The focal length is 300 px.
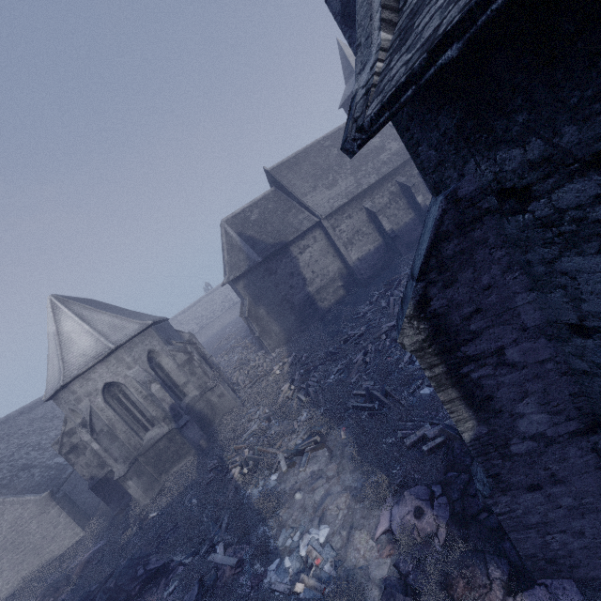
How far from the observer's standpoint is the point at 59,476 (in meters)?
19.6

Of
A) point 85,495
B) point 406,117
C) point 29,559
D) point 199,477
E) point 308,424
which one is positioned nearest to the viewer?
point 406,117

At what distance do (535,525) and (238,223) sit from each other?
25.1 m

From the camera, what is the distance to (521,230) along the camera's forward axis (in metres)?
2.83

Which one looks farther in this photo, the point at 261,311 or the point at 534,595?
the point at 261,311

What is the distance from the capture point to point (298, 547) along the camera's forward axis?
8.03 meters

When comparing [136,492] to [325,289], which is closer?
[136,492]

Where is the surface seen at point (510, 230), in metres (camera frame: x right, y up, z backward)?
(2.03, 0.68, -2.91)

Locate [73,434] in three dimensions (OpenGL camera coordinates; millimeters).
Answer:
(-12500, -7375, -16562)

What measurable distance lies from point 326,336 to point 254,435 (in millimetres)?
8435

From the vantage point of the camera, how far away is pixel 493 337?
11.2ft

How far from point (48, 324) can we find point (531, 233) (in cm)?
2182

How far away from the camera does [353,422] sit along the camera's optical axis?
11.1 meters

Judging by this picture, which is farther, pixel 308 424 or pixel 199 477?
pixel 199 477

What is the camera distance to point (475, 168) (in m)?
2.81

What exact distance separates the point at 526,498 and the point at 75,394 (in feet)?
60.5

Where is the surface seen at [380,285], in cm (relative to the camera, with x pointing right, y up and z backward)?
(602, 109, -2255)

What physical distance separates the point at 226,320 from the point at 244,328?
2500 cm

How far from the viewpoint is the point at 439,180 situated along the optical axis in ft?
10.5

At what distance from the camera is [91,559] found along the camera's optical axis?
13.9 meters

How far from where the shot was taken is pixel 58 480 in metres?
19.2

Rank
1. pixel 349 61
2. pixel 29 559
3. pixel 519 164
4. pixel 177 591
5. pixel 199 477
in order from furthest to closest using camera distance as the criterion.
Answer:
pixel 349 61, pixel 29 559, pixel 199 477, pixel 177 591, pixel 519 164

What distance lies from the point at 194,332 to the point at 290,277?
52657 millimetres
